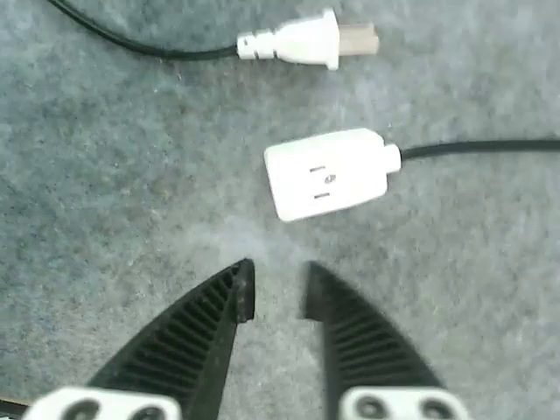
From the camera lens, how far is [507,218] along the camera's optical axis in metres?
0.196

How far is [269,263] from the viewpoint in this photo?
202 millimetres

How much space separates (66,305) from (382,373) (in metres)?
0.184

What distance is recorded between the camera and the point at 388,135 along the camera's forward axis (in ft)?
0.586

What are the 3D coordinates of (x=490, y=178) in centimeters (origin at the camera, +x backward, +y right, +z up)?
(-18.8, 9.6, 1.5)

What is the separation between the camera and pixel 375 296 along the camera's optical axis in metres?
0.211

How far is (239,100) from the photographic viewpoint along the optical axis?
0.563ft

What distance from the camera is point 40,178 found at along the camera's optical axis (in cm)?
18.3

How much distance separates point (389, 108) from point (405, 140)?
16mm

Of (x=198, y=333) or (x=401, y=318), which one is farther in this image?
(x=401, y=318)

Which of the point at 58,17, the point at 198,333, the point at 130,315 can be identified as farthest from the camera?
the point at 130,315

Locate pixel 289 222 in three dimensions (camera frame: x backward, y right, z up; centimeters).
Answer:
(-19.4, 0.0, -0.6)

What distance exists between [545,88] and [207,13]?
149mm

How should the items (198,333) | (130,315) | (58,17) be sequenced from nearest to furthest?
(198,333) < (58,17) < (130,315)

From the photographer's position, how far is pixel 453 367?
0.231 metres

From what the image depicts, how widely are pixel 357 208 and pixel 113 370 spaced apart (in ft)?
0.443

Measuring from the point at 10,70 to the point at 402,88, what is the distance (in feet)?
0.546

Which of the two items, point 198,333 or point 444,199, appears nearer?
point 198,333

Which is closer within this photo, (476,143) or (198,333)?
(198,333)

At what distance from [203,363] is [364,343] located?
0.124 feet

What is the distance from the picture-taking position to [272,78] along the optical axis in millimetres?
169

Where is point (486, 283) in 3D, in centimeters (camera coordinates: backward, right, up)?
(-21.0, 10.5, -3.8)

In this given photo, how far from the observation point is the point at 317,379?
0.232 metres
